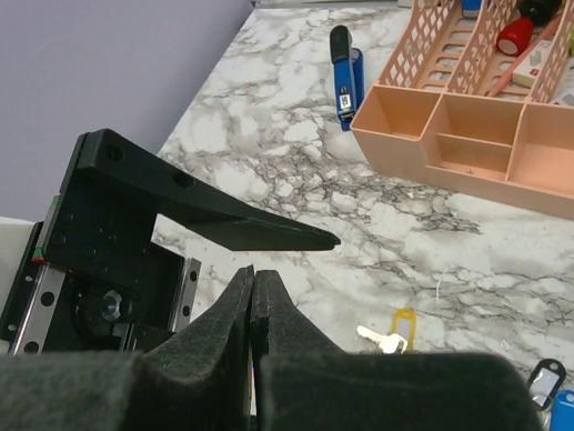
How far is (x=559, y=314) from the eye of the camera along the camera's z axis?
39.7 centimetres

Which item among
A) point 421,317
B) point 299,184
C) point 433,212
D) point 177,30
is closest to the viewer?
point 421,317

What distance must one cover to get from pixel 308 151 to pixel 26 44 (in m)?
0.427

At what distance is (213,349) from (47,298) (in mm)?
120

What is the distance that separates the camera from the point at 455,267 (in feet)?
1.497

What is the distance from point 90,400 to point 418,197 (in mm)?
512

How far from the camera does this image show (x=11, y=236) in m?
0.170

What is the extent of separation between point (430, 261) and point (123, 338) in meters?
0.360

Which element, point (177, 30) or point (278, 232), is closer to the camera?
point (278, 232)

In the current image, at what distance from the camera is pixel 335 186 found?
1.872 ft

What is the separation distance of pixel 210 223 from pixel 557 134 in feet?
1.241

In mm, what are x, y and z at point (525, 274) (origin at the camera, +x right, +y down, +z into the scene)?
(231, 58, 424)

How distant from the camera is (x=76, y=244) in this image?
0.176 m

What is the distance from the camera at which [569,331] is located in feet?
1.271

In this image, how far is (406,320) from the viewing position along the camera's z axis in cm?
45.2

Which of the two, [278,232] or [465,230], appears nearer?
[278,232]

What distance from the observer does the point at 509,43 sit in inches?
20.74

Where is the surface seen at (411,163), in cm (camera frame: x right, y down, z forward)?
(13.9, -5.8, 49.3)

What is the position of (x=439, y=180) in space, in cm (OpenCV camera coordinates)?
(16.9, -3.9, 49.1)

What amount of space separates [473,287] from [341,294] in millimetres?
139

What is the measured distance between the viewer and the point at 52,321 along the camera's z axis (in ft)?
0.554

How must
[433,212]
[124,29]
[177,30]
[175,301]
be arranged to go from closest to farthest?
1. [175,301]
2. [433,212]
3. [124,29]
4. [177,30]

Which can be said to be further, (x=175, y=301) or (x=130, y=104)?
(x=130, y=104)
